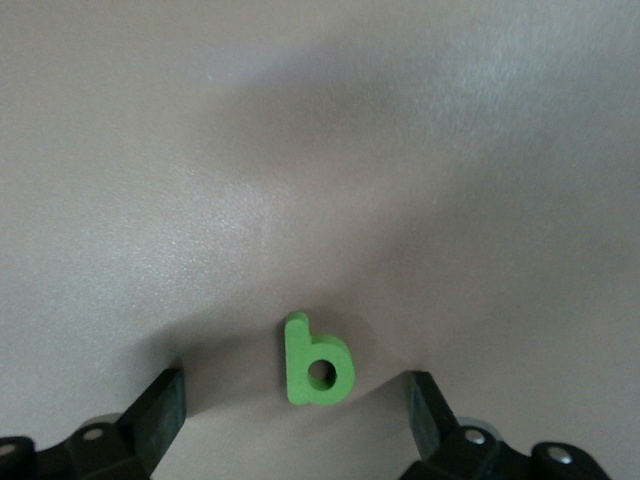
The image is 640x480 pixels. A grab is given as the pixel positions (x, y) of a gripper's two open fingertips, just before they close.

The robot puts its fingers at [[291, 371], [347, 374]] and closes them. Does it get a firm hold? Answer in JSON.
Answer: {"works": false, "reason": "too_narrow"}

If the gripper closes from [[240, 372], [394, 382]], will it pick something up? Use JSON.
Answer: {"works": true}

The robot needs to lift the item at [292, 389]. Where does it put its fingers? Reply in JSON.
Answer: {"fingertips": [[253, 355], [384, 354]]}

